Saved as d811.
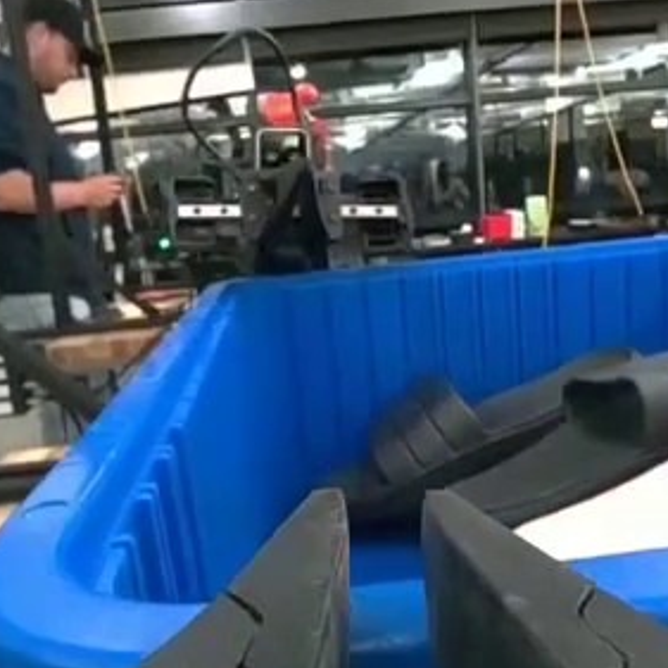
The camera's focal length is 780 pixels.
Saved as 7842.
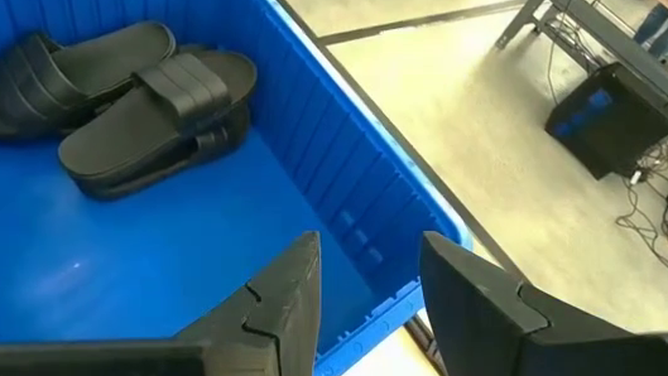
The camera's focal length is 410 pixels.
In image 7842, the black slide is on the left.
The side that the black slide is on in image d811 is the right.
